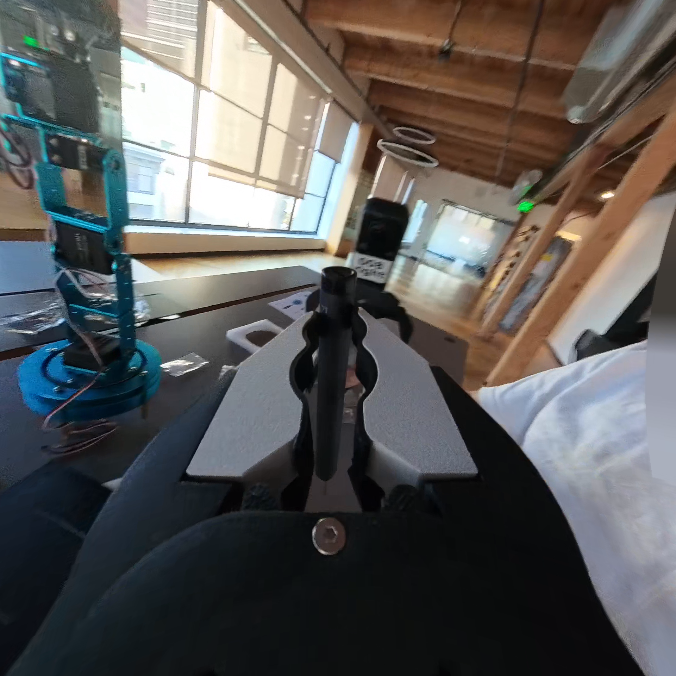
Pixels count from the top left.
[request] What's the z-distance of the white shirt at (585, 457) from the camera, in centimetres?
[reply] 26.4
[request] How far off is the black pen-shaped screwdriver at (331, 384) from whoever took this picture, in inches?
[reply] 5.9
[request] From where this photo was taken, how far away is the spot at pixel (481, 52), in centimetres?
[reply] 303.3
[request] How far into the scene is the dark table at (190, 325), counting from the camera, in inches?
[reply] 22.8
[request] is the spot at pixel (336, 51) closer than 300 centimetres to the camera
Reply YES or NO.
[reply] NO
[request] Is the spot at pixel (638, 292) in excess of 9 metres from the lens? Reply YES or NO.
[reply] NO
